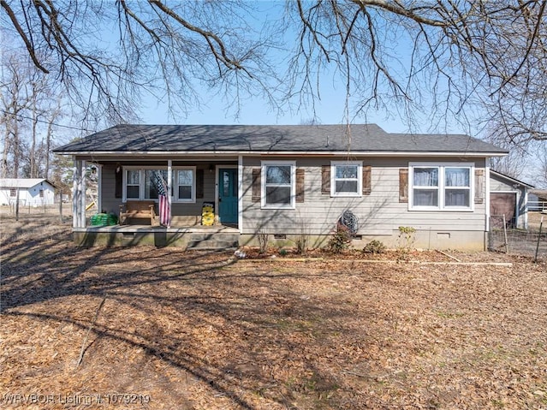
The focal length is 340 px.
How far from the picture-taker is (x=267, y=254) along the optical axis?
32.2ft

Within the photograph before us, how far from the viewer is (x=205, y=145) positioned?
10885mm

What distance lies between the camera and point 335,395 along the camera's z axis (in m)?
2.96

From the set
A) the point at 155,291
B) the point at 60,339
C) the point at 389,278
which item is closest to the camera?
the point at 60,339

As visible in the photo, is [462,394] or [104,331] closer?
[462,394]

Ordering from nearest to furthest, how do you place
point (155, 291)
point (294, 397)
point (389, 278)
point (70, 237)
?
point (294, 397), point (155, 291), point (389, 278), point (70, 237)

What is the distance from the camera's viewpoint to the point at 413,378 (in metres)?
3.24

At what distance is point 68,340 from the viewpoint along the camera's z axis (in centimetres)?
392

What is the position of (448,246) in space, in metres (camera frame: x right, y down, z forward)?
(5.53, 1.32, 10.75)

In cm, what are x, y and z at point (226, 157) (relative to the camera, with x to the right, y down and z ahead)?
(-155, -158, 1128)

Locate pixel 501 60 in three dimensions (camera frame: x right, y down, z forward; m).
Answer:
(2.36, -1.50, 3.54)

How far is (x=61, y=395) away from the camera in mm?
2873

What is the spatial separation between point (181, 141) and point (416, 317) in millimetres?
9173

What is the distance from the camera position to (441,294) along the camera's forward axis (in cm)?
623

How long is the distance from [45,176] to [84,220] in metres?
45.2

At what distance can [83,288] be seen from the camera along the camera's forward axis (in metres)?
6.16

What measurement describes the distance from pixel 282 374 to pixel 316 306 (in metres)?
2.16

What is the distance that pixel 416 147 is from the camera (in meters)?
10.5

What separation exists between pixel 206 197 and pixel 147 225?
234 centimetres

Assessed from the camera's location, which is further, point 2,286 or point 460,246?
point 460,246

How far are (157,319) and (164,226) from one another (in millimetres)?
6976

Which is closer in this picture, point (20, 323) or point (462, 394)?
point (462, 394)

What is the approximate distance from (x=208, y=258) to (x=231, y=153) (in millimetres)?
3325
